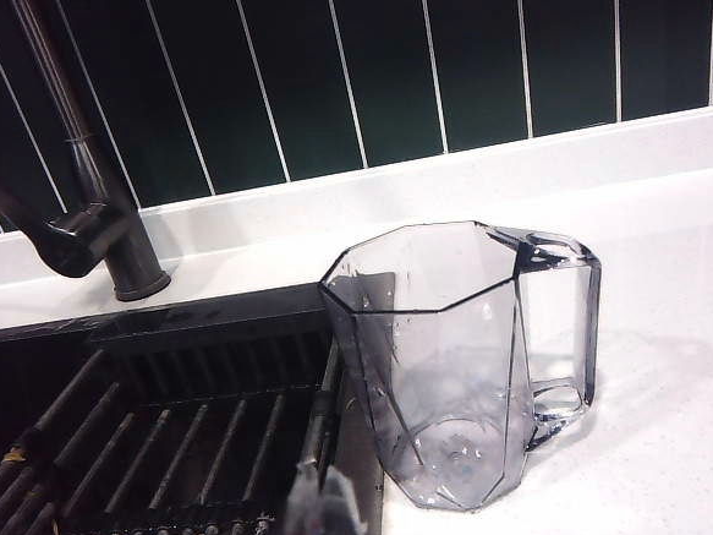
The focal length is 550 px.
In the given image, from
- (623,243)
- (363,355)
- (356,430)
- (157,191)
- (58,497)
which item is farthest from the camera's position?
(157,191)

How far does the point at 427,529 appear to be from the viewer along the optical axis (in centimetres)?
22.6

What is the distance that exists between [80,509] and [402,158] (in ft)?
1.235

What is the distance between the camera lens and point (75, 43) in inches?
19.84

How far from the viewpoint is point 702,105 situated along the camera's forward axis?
47.6 centimetres

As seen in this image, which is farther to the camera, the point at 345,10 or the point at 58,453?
the point at 345,10

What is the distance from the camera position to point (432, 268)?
24.7 centimetres

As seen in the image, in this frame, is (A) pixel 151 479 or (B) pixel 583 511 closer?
(B) pixel 583 511

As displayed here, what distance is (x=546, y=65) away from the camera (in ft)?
1.559

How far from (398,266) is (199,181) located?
35.8 centimetres

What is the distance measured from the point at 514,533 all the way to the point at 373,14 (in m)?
0.410

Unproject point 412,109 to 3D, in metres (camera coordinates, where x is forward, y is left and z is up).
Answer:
(0.502, -0.051, 0.142)

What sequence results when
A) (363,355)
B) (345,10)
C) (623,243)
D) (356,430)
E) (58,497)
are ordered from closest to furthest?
(363,355), (356,430), (58,497), (623,243), (345,10)

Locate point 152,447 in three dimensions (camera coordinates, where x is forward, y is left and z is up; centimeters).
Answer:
(41.9, 15.2, -13.4)

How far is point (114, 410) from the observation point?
436 millimetres

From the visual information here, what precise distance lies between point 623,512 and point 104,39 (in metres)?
0.524

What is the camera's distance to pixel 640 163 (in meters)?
0.493

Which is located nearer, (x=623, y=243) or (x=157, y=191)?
(x=623, y=243)

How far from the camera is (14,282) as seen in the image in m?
0.606

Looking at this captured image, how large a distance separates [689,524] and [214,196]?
470mm

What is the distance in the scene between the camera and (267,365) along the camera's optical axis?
0.430 metres

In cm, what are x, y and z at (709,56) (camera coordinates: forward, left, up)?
(45.9, -29.5, 17.6)

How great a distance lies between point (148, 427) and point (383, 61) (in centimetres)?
36.0
